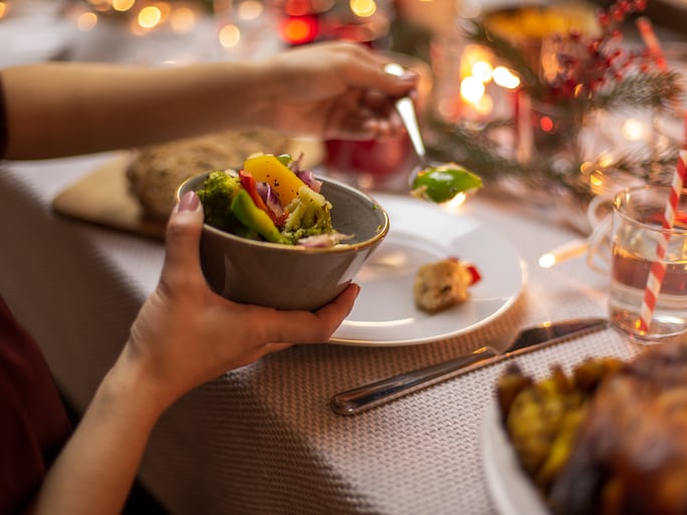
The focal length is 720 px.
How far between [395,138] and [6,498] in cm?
72

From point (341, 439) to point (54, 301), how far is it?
0.71 metres

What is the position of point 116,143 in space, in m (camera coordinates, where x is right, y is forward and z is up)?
(-0.32, 1.01, 0.16)

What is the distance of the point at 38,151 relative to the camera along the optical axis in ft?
3.20

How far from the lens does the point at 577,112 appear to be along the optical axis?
3.37 ft

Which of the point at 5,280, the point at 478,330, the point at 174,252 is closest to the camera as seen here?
the point at 174,252

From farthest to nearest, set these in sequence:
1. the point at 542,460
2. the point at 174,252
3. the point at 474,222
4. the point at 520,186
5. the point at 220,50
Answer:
the point at 220,50, the point at 520,186, the point at 474,222, the point at 174,252, the point at 542,460

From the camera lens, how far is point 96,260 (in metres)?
0.98

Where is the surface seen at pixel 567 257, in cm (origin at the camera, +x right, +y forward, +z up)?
(30, 94, 0)

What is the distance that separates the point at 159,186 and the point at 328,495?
0.52 meters

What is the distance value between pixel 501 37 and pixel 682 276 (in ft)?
1.76

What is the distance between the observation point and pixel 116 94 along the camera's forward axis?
3.23 feet

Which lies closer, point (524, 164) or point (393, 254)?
point (393, 254)

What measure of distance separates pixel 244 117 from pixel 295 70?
0.11 metres

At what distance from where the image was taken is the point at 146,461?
3.36 feet

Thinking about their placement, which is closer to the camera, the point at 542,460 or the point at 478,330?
the point at 542,460

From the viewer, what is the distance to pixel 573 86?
100 cm

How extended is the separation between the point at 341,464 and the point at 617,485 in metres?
0.27

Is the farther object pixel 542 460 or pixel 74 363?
pixel 74 363

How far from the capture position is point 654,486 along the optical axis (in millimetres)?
384

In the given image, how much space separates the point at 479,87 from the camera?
1327mm

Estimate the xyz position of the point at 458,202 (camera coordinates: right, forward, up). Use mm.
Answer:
(160, 992, 77)

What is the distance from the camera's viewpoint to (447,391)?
69 centimetres
